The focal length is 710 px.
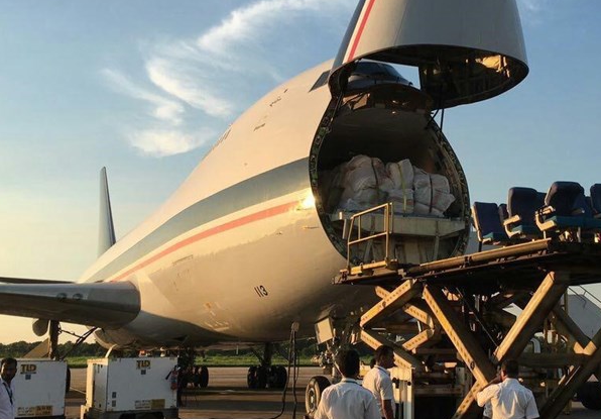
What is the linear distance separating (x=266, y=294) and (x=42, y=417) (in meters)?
3.99

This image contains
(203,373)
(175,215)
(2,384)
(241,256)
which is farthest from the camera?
(203,373)

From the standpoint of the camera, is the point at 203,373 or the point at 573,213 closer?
the point at 573,213

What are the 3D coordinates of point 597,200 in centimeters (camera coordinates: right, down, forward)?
(353, -11, 854)

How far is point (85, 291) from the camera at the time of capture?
1793cm

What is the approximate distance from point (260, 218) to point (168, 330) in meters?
6.79

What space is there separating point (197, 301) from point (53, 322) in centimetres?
773

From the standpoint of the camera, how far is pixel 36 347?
2295cm

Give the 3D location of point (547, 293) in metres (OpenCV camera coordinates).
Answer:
(2.79, 0.95, 8.12)

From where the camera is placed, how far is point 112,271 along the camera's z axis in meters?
21.9

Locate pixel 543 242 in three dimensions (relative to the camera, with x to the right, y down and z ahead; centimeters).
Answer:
(251, 35, 743)

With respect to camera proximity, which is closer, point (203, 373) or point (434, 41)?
point (434, 41)

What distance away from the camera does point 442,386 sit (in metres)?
9.96

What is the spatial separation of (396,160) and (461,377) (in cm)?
396

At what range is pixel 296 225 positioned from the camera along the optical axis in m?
10.4

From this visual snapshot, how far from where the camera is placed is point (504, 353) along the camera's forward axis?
8.39 m

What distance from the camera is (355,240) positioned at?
10.0 m

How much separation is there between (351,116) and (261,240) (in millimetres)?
2426

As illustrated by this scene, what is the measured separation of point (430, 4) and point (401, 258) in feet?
12.2

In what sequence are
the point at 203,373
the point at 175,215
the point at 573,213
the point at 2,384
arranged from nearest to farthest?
1. the point at 2,384
2. the point at 573,213
3. the point at 175,215
4. the point at 203,373

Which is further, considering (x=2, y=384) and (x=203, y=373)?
(x=203, y=373)

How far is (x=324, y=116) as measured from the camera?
1064 cm

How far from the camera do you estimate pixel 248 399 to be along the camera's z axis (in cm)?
1915
